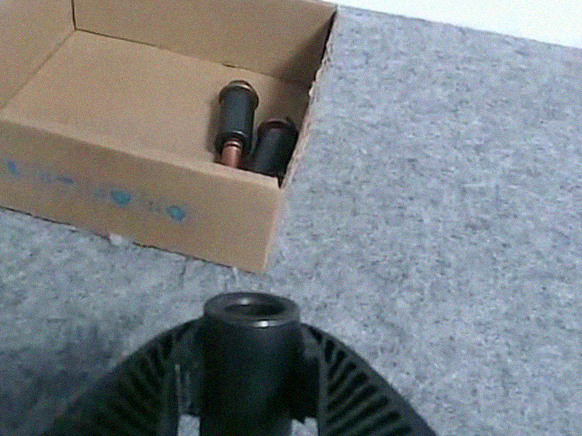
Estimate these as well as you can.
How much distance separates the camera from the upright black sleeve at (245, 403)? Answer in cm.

11 centimetres

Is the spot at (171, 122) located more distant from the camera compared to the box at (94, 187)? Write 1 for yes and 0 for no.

1

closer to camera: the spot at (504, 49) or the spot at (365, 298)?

The spot at (365, 298)

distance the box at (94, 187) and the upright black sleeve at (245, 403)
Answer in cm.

15 centimetres

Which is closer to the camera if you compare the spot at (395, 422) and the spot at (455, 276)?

The spot at (395, 422)

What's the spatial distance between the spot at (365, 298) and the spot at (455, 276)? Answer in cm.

5 centimetres

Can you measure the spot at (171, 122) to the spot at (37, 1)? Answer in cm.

9 centimetres

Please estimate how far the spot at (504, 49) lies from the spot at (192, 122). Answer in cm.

24 centimetres

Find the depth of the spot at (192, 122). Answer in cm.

31 centimetres

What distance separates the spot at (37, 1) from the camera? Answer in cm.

31 centimetres

